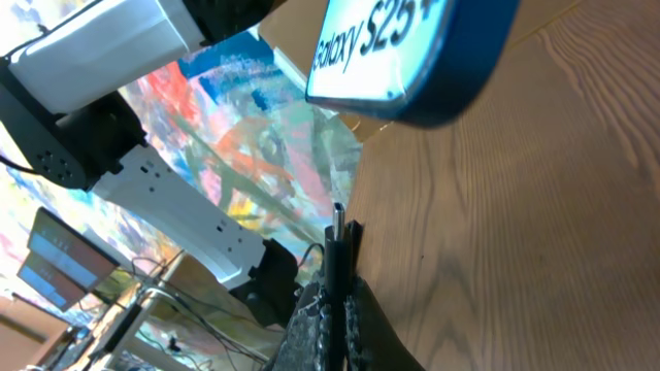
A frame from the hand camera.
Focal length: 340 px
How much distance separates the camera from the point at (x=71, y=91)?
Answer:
270 mm.
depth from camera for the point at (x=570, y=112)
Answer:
About 448 mm from the camera.
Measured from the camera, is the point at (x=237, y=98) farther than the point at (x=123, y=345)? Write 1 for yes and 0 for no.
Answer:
0
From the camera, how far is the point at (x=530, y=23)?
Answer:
The camera is 669 mm from the point at (x=530, y=23).
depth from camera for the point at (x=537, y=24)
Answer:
The camera is 666 mm from the point at (x=537, y=24).
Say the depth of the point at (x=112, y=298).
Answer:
Estimated at 2165 mm.
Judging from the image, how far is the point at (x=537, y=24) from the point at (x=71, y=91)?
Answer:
Estimated: 785 mm.
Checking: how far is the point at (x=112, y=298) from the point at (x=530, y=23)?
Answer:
Around 2580 mm.
